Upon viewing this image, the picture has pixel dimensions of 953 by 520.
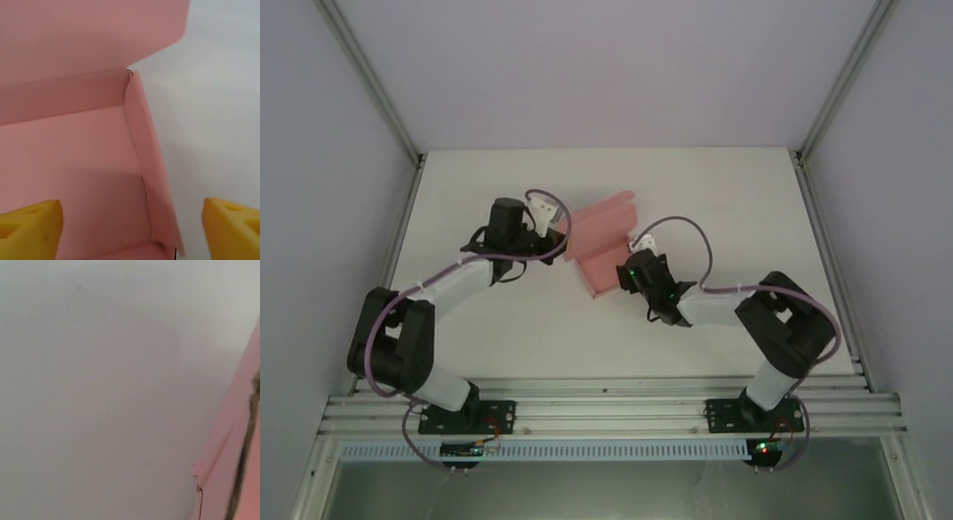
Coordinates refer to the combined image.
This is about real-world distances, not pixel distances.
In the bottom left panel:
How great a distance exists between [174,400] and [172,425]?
20mm

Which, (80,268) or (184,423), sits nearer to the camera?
(184,423)

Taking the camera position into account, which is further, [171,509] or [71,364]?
[71,364]

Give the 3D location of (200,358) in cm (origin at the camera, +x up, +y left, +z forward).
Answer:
(2.4, -5.6, 28.0)

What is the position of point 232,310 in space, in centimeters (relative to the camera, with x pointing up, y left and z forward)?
(7.0, -9.0, 31.3)

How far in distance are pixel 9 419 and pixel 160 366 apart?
10.9 cm

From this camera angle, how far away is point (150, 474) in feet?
0.742

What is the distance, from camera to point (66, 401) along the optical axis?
24.4 centimetres

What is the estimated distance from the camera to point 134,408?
9.80 inches

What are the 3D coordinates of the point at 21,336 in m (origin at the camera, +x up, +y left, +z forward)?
(0.036, 0.074, 0.266)

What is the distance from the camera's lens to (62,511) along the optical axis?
8.19 inches

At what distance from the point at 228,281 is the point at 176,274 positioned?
5.1cm

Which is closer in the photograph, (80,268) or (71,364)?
(71,364)

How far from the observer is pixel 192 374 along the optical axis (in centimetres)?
27.1

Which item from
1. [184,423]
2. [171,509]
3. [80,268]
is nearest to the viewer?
[171,509]

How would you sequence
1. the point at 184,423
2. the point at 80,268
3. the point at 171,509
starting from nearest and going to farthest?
the point at 171,509 → the point at 184,423 → the point at 80,268

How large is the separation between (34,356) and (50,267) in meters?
0.086

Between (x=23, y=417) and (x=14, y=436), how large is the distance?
1.4cm

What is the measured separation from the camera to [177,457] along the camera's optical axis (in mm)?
234

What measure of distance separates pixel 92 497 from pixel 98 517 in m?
0.013

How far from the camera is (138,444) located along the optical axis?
23.5 centimetres

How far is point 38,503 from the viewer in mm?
209

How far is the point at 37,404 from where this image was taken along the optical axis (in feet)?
0.790
